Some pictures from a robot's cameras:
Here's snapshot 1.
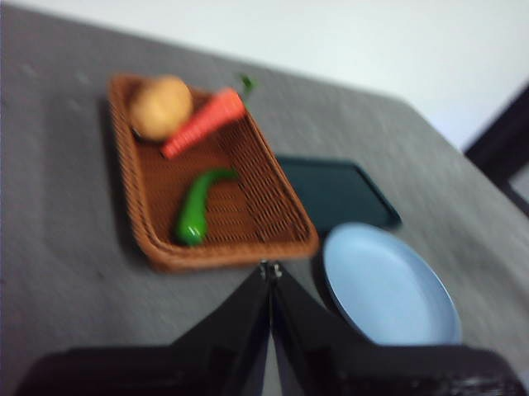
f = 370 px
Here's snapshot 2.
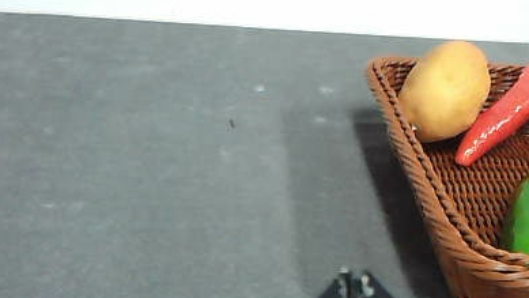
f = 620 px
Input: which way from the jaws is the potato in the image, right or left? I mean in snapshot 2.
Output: right
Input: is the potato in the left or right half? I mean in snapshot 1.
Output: left
